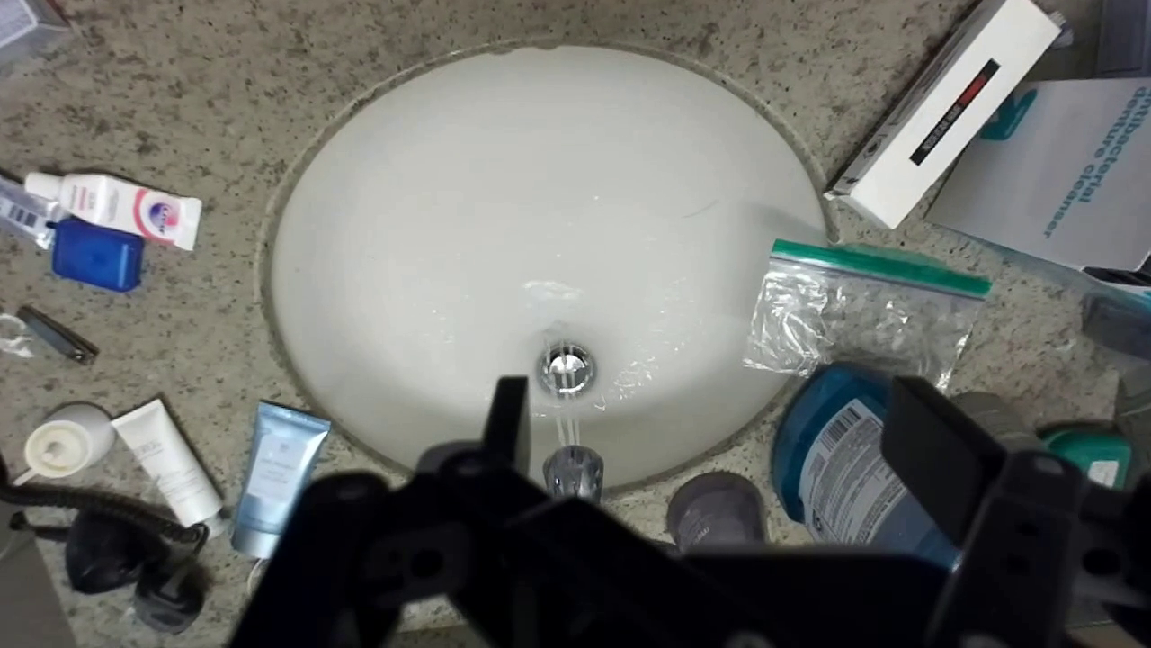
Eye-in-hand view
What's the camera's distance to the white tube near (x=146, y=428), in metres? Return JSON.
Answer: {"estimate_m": 0.486}
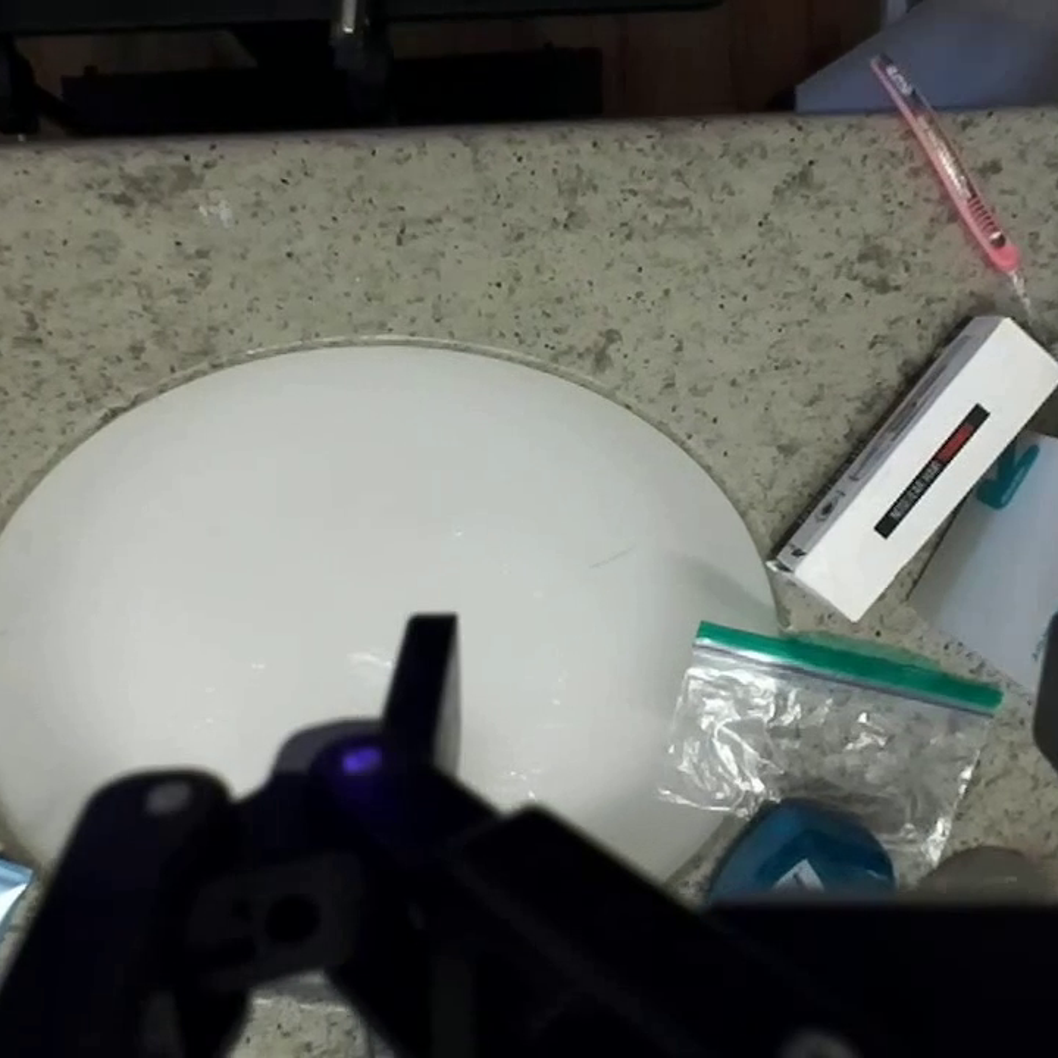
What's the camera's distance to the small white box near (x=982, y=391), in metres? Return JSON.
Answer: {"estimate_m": 0.510}
